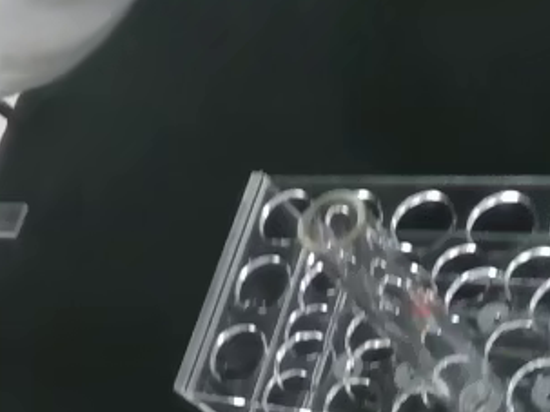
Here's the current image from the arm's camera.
For the log: distance between the surface at (258, 256) and the surface at (353, 274)? Measure in mm. Number only.
Answer:
100
Which of the surface at (258, 256) and the surface at (77, 354) is at the front, depth-wise?
Answer:
surface at (258, 256)
So how far away from us is the surface at (155, 113) in this picture? Measure in mm. Number only.
Answer:
528
